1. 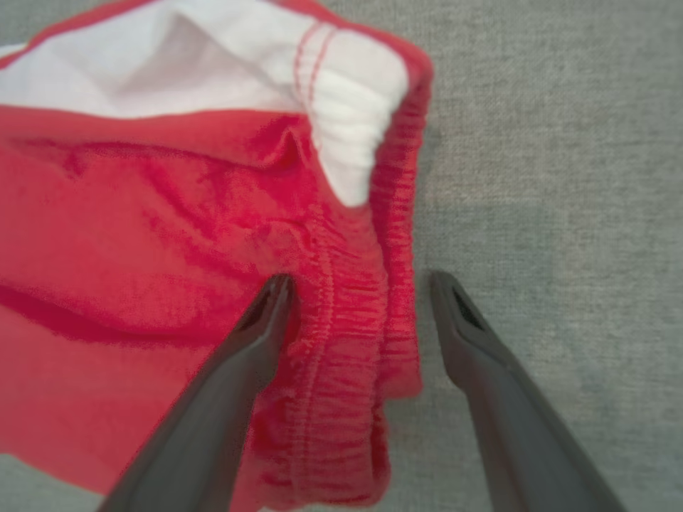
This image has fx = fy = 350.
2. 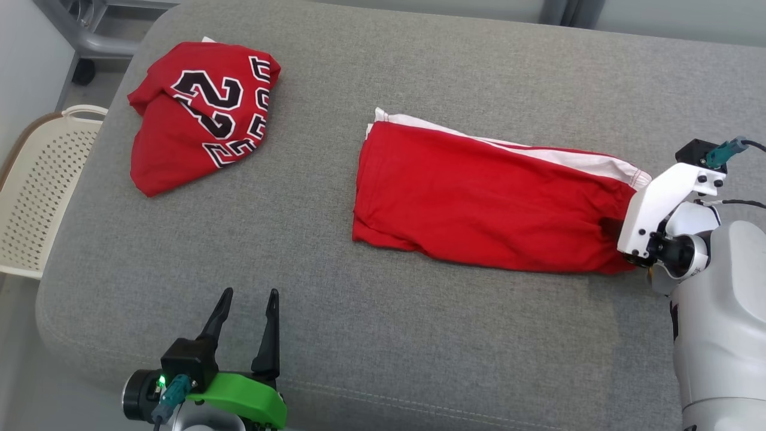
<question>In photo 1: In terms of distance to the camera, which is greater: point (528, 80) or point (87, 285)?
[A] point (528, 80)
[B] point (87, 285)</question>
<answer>[B]</answer>
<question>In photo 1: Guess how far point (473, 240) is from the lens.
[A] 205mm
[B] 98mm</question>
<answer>[B]</answer>
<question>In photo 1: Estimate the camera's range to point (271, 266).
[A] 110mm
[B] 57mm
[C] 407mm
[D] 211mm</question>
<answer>[A]</answer>
